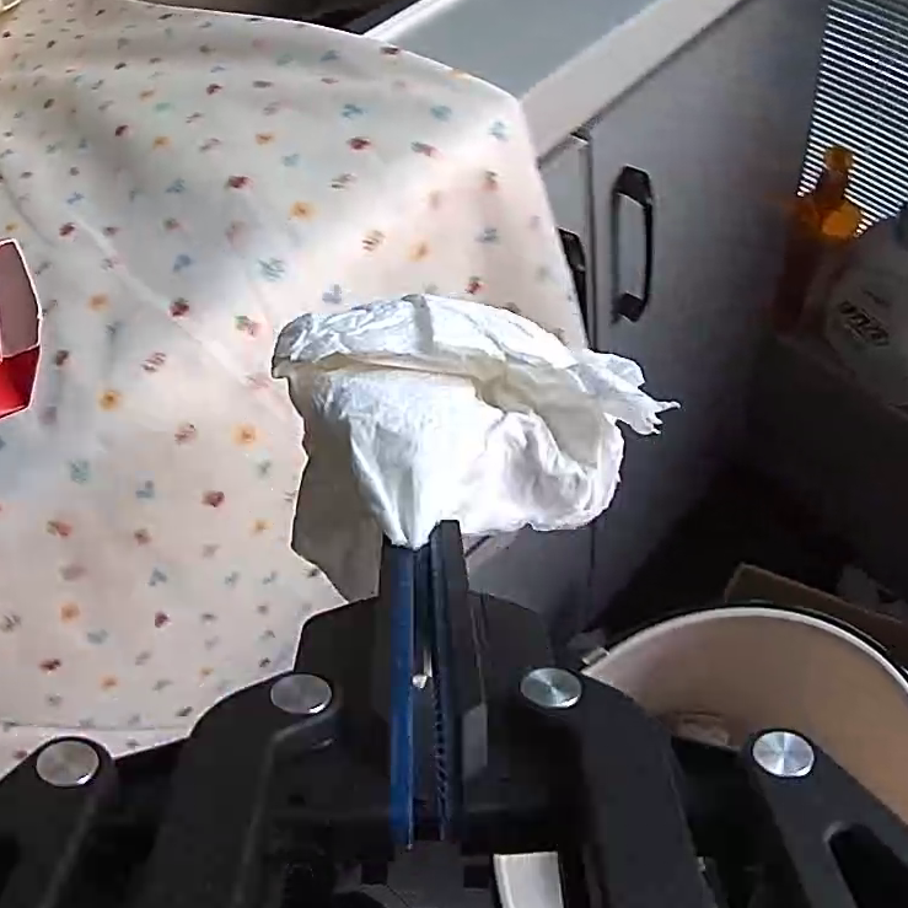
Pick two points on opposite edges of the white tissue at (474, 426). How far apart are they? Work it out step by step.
Real size ≈ 4.4 cm
Opposite edges: (451, 296), (494, 536)
Size in the image = sqrt((494 - 451)^2 + (536 - 296)^2) = 244 px
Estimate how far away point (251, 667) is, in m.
0.322
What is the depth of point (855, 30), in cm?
61.1
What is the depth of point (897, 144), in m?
0.650
